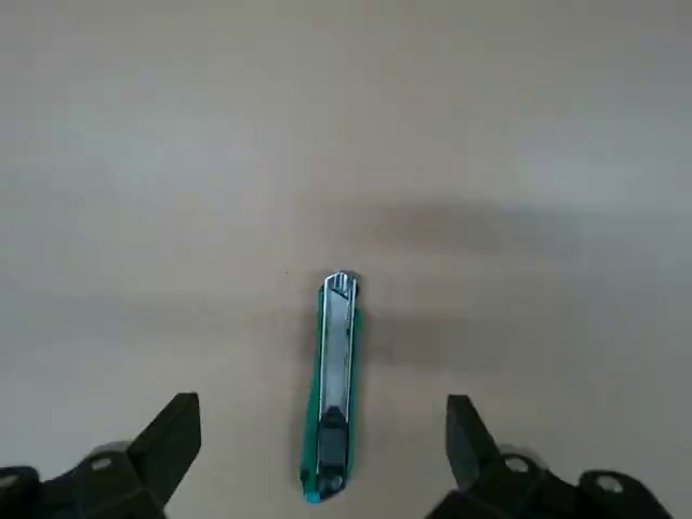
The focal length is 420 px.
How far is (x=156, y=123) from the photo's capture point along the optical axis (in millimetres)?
275

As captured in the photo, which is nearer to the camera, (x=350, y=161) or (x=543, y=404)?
(x=350, y=161)

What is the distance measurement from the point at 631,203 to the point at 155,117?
0.327 m

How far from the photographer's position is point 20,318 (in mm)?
294

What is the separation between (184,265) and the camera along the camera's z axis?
29.0 cm

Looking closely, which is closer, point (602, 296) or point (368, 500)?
point (602, 296)

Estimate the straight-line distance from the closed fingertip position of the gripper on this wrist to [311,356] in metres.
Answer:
0.148

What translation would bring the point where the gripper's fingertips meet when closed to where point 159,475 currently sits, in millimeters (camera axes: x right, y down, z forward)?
(-42, 6, -45)

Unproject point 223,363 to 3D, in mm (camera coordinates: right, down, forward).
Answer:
(-90, 71, 302)

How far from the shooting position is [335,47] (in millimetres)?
269

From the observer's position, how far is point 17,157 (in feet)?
0.911

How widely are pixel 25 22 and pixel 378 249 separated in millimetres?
269

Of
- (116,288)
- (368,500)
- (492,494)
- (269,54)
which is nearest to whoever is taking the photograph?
(492,494)

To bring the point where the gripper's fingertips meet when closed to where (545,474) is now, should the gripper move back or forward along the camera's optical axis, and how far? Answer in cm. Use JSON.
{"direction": "back", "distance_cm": 6.2}

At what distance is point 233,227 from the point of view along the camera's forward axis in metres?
0.286

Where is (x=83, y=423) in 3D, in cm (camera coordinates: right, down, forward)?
(-19.5, 11.7, 30.7)

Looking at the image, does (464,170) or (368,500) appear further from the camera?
(368,500)

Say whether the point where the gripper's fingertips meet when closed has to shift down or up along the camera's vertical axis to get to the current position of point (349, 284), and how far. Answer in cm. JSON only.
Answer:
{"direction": "up", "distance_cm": 3.8}

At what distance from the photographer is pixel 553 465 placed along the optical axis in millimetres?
317

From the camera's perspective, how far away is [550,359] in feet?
0.996

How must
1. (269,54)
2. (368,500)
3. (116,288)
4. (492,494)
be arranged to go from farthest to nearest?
(368,500), (116,288), (269,54), (492,494)

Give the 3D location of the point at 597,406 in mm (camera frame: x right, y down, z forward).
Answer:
(186, 105, 310)

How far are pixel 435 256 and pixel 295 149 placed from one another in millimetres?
119

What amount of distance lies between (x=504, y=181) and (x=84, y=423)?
34.8 centimetres

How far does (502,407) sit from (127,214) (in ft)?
0.985

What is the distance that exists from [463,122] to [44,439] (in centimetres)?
37.7

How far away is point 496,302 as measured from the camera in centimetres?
29.6
